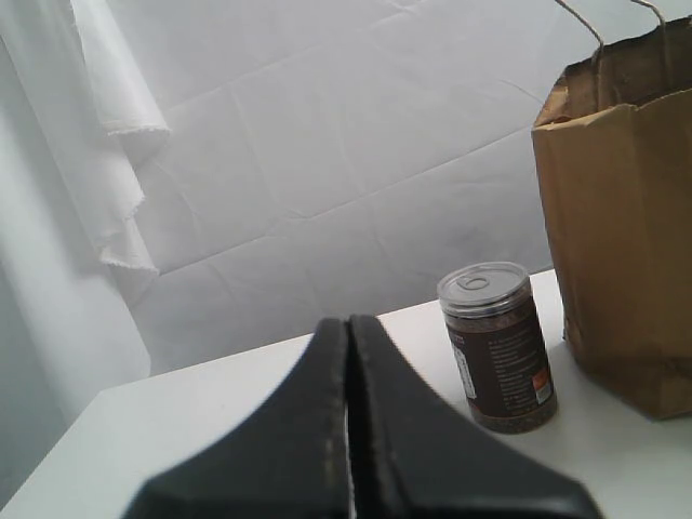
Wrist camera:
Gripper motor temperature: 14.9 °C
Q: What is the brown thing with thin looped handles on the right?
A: A paper bag
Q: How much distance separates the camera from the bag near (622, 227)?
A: Close to 34.3 centimetres.
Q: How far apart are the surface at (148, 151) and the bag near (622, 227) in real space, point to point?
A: It's about 67.5 centimetres.
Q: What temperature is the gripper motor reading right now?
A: The gripper motor is reading 14.9 °C.
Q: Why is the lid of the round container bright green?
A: The lid isn't green; it is a silvery grey.
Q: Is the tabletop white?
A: Yes, the tabletop is white.
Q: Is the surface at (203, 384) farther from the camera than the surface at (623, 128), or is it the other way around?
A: I'd go with the surface at (203, 384).
